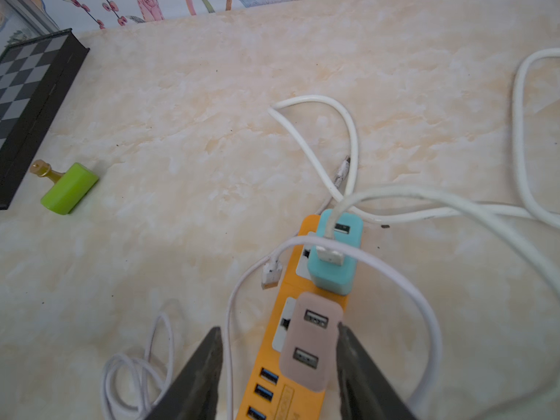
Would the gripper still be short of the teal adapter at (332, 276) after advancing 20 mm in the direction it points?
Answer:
yes
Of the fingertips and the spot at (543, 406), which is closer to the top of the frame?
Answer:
the fingertips
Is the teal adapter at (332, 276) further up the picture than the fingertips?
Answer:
yes
